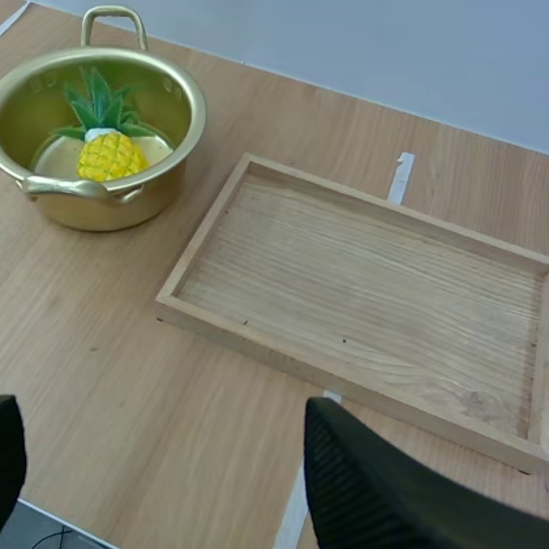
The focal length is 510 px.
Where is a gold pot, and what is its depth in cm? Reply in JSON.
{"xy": [25, 107], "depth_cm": 40.5}
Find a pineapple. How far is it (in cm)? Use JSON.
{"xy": [108, 157], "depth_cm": 36.4}
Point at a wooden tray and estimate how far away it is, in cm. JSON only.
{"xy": [416, 316], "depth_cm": 35.9}
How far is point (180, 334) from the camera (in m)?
0.354
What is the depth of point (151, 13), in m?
0.525
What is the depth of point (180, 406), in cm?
32.6
